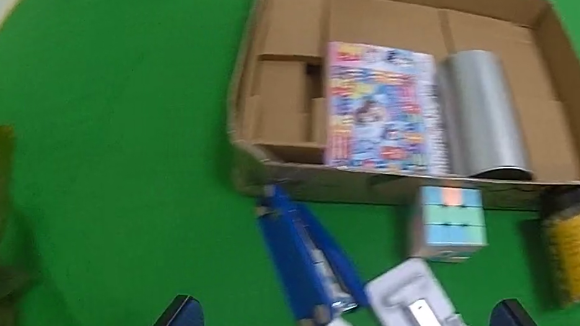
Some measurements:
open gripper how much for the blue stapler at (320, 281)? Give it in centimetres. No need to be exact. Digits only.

5

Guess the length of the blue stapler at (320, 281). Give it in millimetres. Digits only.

121

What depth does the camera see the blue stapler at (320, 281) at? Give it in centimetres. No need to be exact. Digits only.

29

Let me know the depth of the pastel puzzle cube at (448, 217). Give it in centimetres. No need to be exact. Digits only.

31

